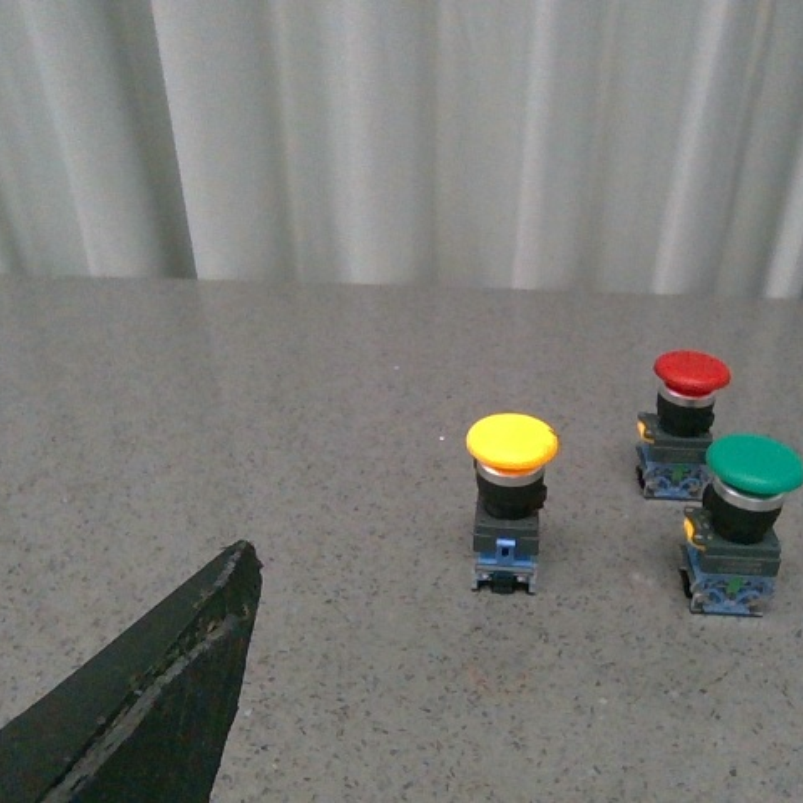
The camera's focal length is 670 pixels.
Tell me the sideways distance I'd have to cover to line up with the green button at (753, 464). Tell me briefly.
=> Best guess: 0.105 metres to the right.
How far is the red button at (690, 372) displaced sideways from the gripper fingers? Tell me briefly.
=> Estimate: 0.104 metres to the right.
fingertips to the yellow button at (507, 442), forward component along the approach axis only? Tell me briefly.
=> 0.160 metres forward.
How far does the TCP still need to travel forward to reach the level of the red button at (690, 372)? Tell me briefly.
=> Approx. 0.225 metres.
What distance along the pointing axis separates the jaws from the green button at (753, 464)? Answer in a sentence.
=> That'd be 0.142 metres.
